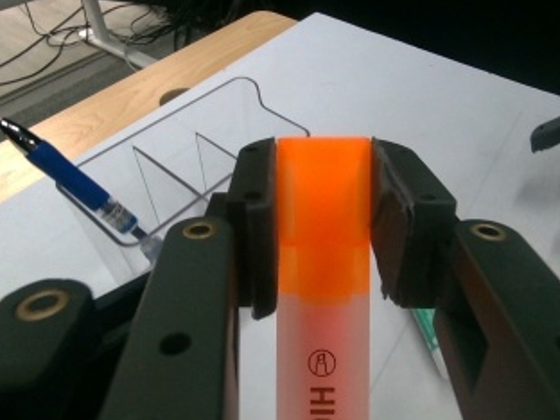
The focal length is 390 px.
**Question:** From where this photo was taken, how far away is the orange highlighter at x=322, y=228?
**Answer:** 8.9 centimeters.

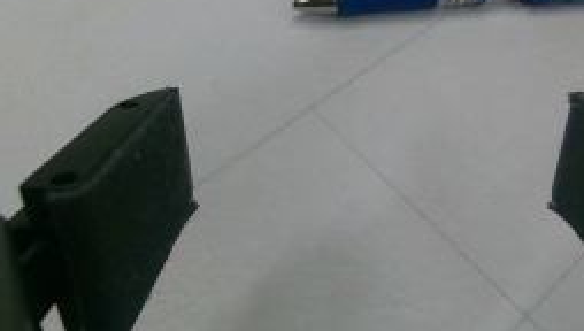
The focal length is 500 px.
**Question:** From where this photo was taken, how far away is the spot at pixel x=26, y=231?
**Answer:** 7.7 centimeters.

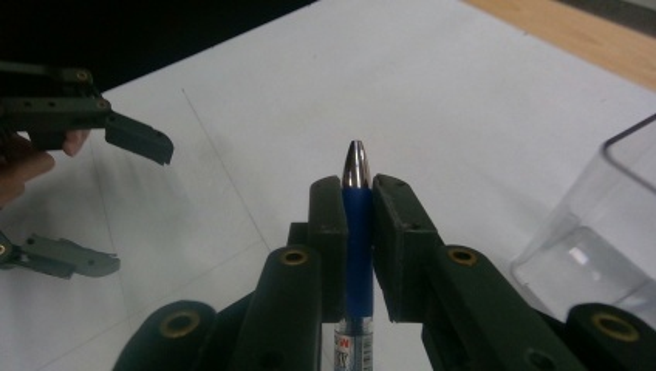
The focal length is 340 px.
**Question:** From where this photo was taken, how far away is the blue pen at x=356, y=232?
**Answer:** 8.7 centimeters.

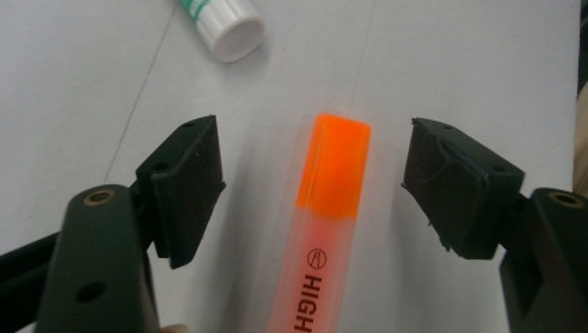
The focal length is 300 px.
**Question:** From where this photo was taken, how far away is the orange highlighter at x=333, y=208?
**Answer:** 11.4 centimeters.

